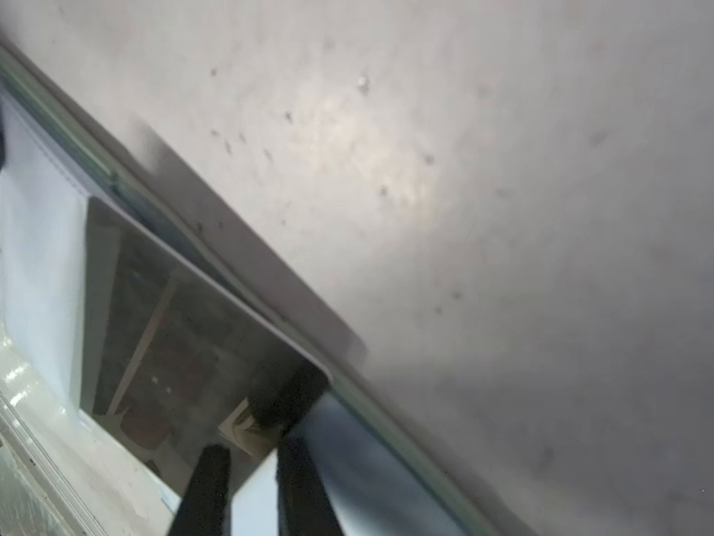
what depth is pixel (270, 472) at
4.3 inches
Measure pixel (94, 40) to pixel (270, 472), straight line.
3.7 inches
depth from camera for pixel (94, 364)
5.0 inches
